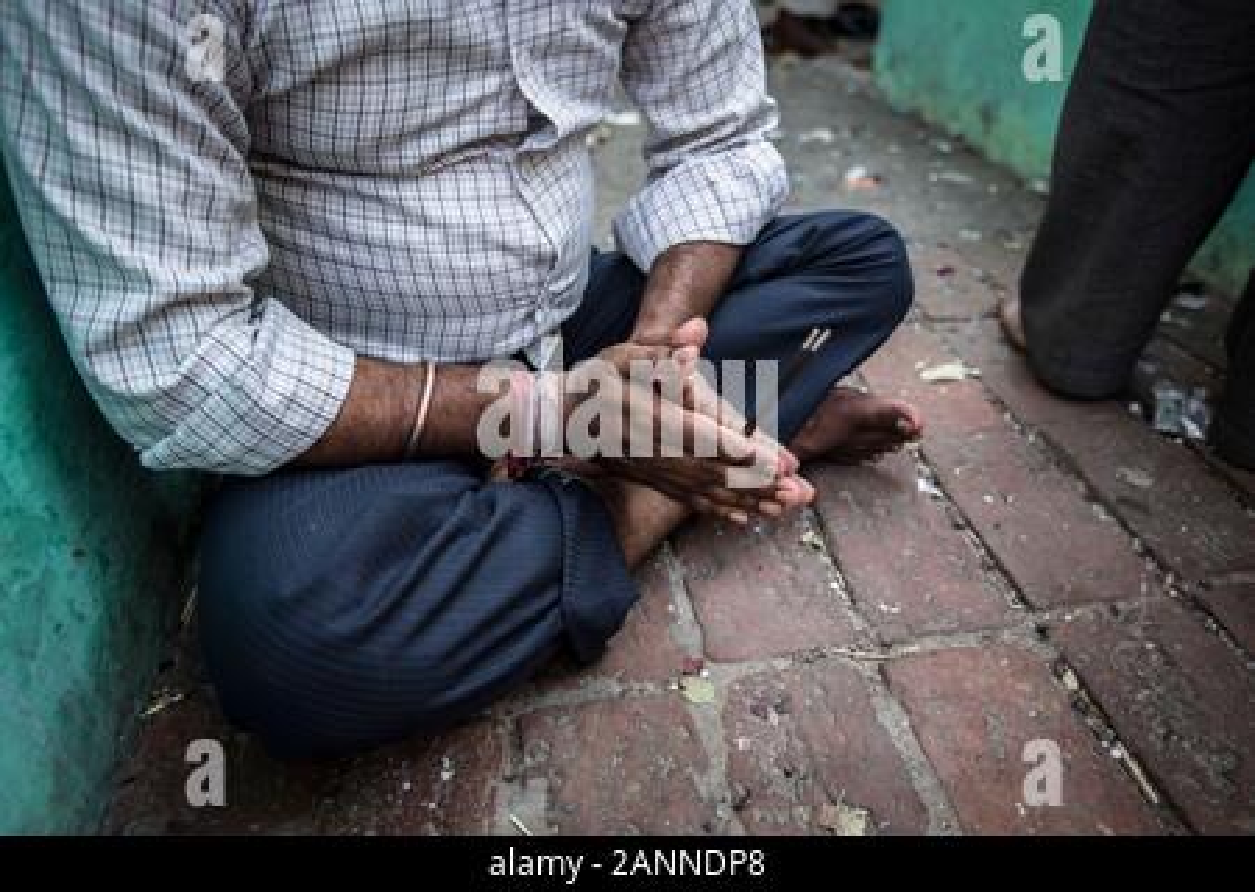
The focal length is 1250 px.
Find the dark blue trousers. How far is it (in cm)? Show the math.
Location: (475, 547)
Edge pixels: (224, 703), (899, 246)
Size in the image = sqrt((899 - 224)**2 + (703 - 246)**2) = 815 px
Actual size ~ 72.0 cm
Depth = focal length * actual size / size in the image = 1250 * 72.0 / 815 = 110.4 cm
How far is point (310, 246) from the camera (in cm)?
113.8
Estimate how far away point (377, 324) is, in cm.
118.3
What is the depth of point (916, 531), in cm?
140.1
